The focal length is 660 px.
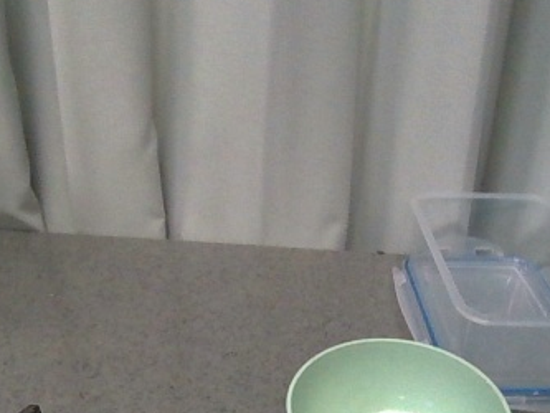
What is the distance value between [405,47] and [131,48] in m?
0.24

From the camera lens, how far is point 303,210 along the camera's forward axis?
0.67 meters

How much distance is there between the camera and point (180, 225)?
69.5cm

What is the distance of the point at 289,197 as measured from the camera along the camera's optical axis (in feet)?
2.17

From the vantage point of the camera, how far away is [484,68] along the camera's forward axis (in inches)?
23.23

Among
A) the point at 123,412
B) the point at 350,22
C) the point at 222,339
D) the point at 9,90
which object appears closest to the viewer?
the point at 123,412

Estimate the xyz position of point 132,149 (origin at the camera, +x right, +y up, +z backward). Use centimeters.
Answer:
(-14.0, 5.5, -64.9)

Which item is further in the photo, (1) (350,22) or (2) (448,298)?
(1) (350,22)

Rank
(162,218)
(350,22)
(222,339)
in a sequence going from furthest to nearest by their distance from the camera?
1. (162,218)
2. (350,22)
3. (222,339)

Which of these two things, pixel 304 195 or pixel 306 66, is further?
pixel 304 195

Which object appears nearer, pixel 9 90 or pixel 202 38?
pixel 202 38

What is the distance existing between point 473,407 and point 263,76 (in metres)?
0.34

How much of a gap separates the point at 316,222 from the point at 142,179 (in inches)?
7.12

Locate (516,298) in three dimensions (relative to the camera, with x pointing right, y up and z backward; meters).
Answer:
(0.222, -0.085, -0.607)

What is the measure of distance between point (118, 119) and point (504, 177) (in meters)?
0.38

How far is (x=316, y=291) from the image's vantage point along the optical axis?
0.61 metres

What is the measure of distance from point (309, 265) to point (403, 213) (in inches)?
4.17

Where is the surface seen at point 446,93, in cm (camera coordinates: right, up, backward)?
(15.2, 9.9, -60.3)

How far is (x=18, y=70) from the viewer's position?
651 mm

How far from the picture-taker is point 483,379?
412mm

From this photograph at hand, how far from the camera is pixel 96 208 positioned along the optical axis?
69.2 centimetres

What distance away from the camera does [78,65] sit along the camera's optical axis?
2.002 ft

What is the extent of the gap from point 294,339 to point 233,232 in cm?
17.9
